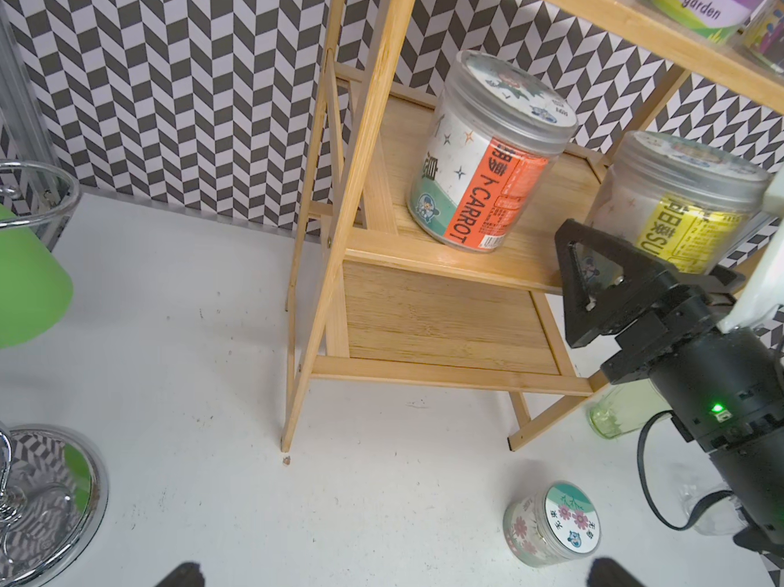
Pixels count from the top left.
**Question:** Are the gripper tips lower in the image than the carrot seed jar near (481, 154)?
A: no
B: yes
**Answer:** B

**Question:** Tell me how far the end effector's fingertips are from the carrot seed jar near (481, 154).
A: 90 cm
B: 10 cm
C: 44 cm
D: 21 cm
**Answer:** D

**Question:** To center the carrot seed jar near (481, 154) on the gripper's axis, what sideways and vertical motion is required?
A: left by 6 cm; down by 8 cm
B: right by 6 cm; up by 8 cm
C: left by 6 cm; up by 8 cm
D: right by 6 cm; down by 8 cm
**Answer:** B

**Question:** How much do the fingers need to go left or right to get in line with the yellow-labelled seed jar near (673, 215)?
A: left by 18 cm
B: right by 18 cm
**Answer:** B

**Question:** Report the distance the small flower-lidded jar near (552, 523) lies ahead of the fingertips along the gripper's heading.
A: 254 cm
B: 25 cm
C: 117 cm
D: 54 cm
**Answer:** B

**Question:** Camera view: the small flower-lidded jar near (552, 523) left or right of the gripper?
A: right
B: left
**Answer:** A

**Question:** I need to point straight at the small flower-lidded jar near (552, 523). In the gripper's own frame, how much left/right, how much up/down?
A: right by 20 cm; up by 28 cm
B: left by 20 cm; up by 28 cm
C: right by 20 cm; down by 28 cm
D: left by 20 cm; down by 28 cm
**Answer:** C

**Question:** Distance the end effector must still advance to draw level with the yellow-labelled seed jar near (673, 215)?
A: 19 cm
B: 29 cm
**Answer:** A

